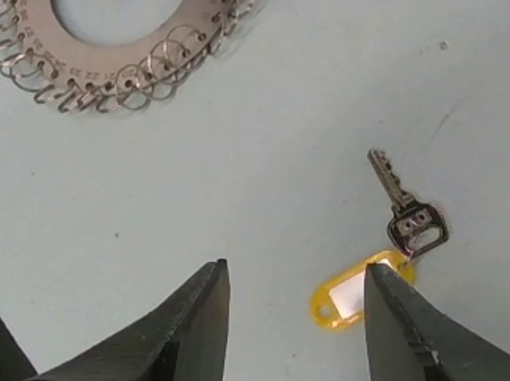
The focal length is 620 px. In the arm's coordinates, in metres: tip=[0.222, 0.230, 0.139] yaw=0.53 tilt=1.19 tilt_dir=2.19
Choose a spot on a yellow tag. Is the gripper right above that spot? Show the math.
Yellow tag: at (336, 303)
Going straight down, the gripper lands at: (362, 324)
Gap right in the picture ≈ -0.011 m
Gap up in the picture ≈ 0.010 m
Picture right, in the arm's axes = (cos(yaw), sin(yaw)) = (cos(0.53), sin(0.53)) = (0.863, 0.506)
Picture up, in the arm's axes = (-sin(yaw), cos(yaw)) = (-0.506, 0.863)
Move = gap right * picture right + gap up * picture up = -0.011 * (0.863, 0.506) + 0.010 * (-0.506, 0.863) = (-0.015, 0.003) m
Target = tip + move = (0.222, 0.230) + (-0.015, 0.003) = (0.207, 0.233) m
Length of the move = sqrt((-0.015)^2 + 0.003^2) = 0.015 m
Lined up (within 0.02 m)? 0.015 < 0.02, so yes
